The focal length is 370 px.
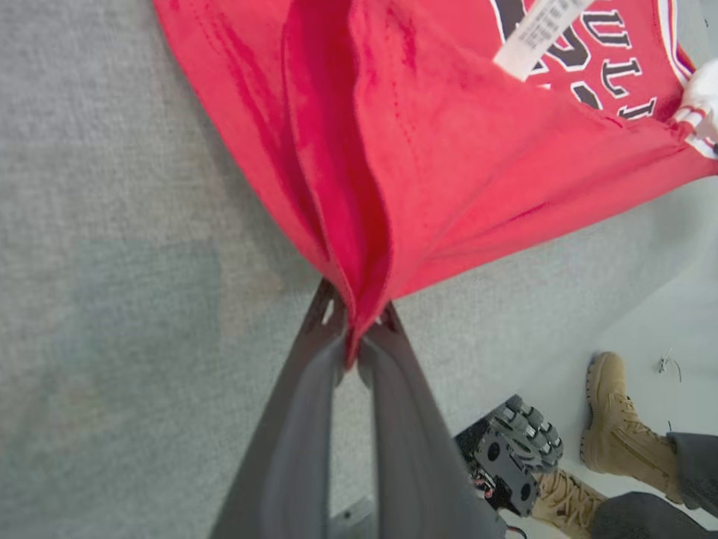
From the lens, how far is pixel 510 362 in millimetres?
228

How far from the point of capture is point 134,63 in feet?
0.323

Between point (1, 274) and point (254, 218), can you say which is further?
point (254, 218)

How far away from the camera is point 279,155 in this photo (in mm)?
111

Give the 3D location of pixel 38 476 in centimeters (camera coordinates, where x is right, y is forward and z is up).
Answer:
(-9.3, 9.9, -6.1)

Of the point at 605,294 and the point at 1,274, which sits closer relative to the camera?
the point at 1,274

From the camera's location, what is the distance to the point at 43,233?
0.091 m

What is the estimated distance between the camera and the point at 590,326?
0.290 meters

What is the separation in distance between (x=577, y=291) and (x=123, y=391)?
27.5cm

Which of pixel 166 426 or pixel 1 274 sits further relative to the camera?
pixel 166 426

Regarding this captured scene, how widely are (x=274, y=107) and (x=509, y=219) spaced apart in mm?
121

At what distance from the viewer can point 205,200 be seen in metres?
0.113

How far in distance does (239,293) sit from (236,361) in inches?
0.97

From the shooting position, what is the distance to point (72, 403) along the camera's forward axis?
10.1cm

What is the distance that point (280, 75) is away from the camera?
11.1 cm

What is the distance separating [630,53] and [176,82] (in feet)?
0.969

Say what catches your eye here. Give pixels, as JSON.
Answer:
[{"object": "pale floor", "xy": [707, 299]}]

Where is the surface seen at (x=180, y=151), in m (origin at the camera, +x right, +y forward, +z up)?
(-0.055, 0.107, 0.036)
